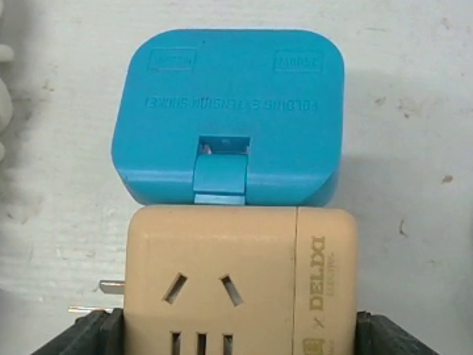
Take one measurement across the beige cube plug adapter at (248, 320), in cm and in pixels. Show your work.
Real span ≈ 5.5 cm
Endpoints: (125, 317), (353, 323)
Span in pixels = sqrt((353 - 125)^2 + (323 - 317)^2) = 228 px
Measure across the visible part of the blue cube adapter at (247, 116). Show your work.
Real span ≈ 6.3 cm
Endpoints: (119, 114), (342, 119)
Span in pixels = sqrt((342 - 119)^2 + (119 - 114)^2) = 223 px
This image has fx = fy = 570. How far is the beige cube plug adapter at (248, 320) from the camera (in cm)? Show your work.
Depth = focal length * real span / span in pixels = 570 * 5.5 / 228 = 13.8 cm
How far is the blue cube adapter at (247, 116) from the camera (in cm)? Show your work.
Depth = focal length * real span / span in pixels = 570 * 6.3 / 223 = 16.1 cm
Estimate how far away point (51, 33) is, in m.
0.280
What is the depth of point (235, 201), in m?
0.153
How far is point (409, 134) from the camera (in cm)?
25.1
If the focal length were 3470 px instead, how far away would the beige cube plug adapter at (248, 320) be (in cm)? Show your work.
Depth = focal length * real span / span in pixels = 3470 * 5.5 / 228 = 83.7 cm
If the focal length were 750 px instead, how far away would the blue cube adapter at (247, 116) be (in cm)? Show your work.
Depth = focal length * real span / span in pixels = 750 * 6.3 / 223 = 21.2 cm
